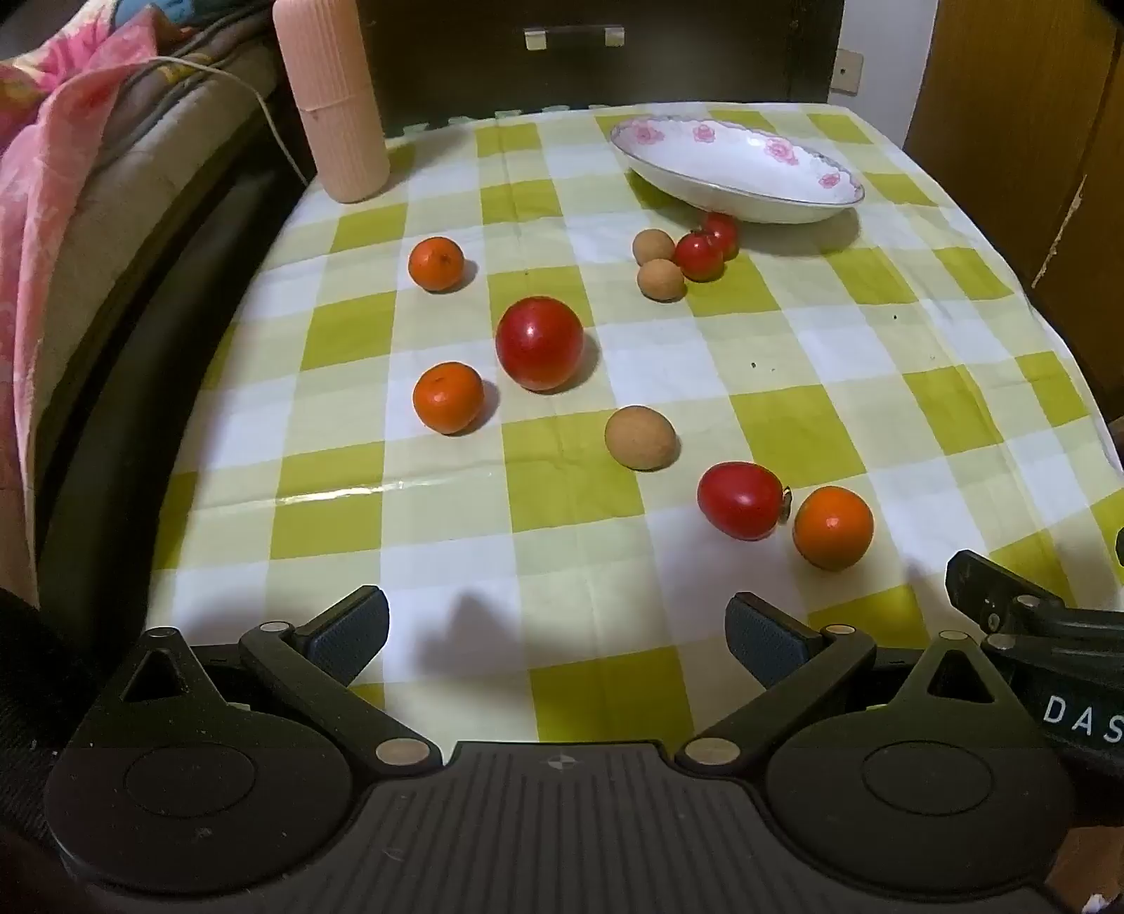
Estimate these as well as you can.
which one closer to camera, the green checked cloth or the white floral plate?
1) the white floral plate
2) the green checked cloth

2)

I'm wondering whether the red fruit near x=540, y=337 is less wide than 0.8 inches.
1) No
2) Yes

1)

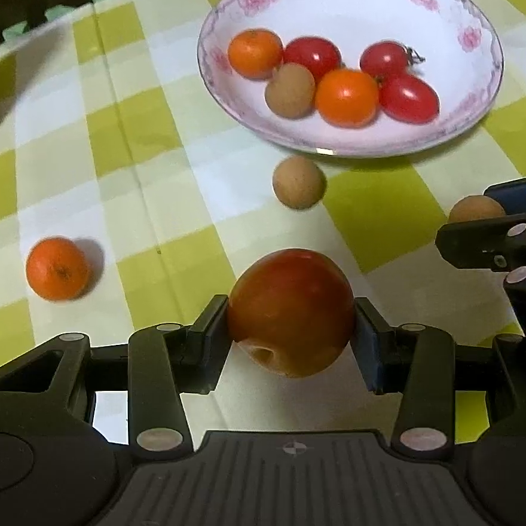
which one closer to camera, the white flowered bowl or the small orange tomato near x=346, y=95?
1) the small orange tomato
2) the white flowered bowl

1)

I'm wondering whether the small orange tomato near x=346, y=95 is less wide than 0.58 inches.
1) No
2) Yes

1)

